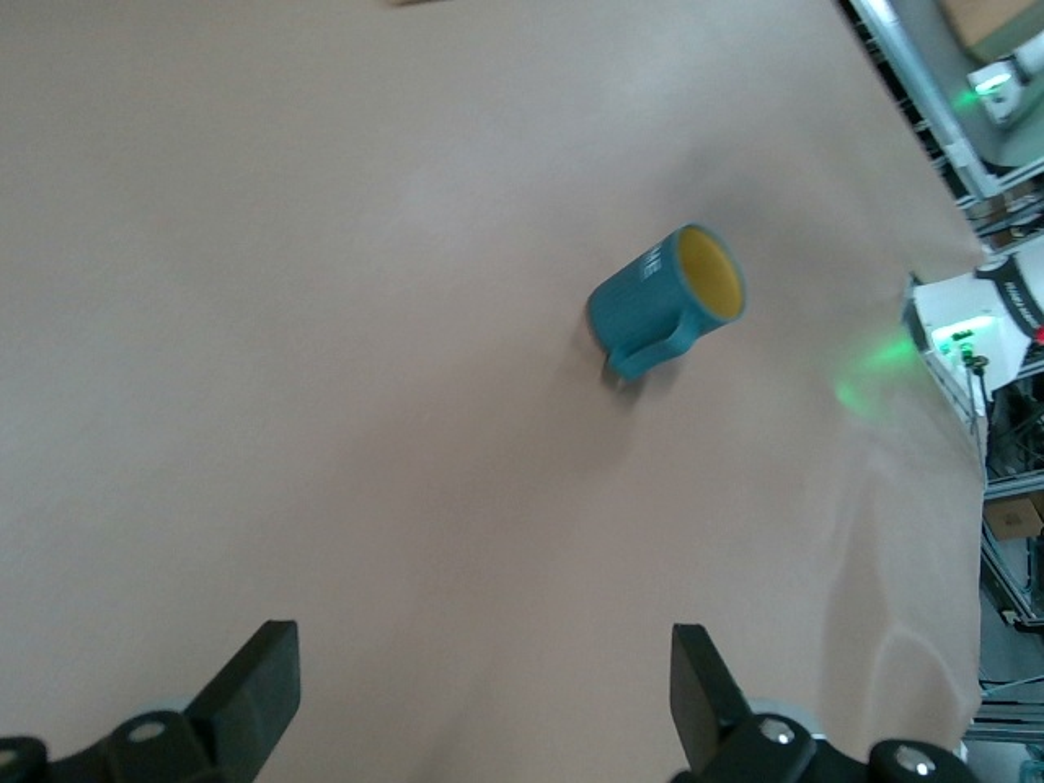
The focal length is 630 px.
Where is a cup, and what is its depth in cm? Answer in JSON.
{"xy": [664, 300], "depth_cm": 45.1}
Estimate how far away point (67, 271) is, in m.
0.293
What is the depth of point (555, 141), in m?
0.566
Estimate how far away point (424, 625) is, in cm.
34.1
